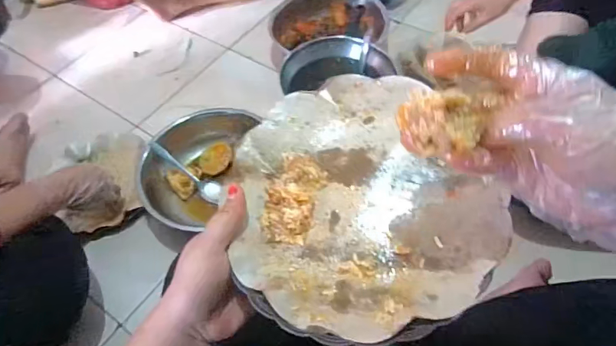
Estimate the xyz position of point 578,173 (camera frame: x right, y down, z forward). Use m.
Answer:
(0.143, 0.000, 0.243)

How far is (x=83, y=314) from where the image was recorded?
0.69 metres

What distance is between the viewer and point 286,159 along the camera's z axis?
404mm

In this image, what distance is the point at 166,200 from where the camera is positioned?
2.677ft

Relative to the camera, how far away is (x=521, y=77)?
0.28 m

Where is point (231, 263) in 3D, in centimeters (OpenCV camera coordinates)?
(-6.0, 7.1, 34.9)

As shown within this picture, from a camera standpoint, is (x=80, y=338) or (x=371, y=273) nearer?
(x=371, y=273)

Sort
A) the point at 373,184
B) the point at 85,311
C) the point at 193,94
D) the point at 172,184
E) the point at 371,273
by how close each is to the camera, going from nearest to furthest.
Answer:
the point at 371,273 < the point at 373,184 < the point at 85,311 < the point at 172,184 < the point at 193,94

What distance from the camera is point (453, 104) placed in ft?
0.87

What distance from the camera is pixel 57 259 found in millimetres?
657

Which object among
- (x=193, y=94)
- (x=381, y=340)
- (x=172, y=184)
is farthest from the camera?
(x=193, y=94)

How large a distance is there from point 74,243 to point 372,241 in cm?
52.2

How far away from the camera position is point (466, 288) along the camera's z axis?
1.044 ft

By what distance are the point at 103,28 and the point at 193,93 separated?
337 mm

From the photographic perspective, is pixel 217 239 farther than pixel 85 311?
No

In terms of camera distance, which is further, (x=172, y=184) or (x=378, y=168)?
(x=172, y=184)

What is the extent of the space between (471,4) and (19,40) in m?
1.31

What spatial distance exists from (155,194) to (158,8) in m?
0.54

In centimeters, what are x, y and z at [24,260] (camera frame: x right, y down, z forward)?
(-39.9, 12.3, 61.9)

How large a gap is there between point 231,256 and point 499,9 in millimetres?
784

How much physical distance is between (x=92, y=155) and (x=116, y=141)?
0.05 meters

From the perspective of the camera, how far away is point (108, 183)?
761mm

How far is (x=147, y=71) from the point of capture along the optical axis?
3.387 ft
